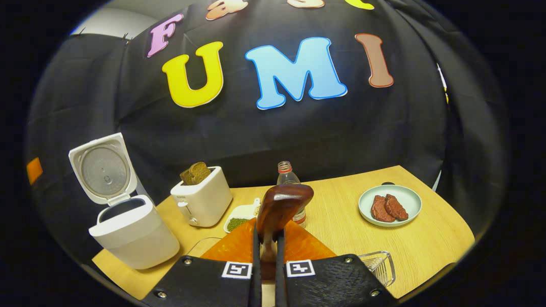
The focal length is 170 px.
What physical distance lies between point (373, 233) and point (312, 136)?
453 millimetres

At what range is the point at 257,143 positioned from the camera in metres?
0.661

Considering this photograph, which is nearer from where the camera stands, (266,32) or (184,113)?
(266,32)

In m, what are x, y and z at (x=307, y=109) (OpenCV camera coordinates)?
(0.132, -0.190, 0.592)

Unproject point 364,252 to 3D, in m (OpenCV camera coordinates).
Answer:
(0.209, 0.257, 0.259)

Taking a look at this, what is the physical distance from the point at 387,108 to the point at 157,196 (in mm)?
1401

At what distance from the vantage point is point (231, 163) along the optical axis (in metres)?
0.702

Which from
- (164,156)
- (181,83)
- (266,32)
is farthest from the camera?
(164,156)

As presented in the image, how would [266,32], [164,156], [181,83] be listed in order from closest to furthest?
1. [266,32]
2. [181,83]
3. [164,156]

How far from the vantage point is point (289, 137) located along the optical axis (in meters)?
0.638

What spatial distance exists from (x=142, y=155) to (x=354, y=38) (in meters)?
1.302

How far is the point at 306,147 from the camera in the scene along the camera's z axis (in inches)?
25.37

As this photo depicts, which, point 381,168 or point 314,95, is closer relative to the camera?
point 314,95

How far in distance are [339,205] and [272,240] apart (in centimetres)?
43.8

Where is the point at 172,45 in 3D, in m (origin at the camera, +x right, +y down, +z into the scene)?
(-0.496, -0.609, 0.520)

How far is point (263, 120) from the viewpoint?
0.625 metres

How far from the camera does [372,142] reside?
60.1 cm

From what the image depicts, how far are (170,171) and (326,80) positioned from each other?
0.903 metres

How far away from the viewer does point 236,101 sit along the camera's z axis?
23.96 inches

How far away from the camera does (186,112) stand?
0.640 m

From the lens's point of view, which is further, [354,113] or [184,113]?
[184,113]

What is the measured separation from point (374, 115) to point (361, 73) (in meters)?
0.203

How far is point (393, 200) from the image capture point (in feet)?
1.184
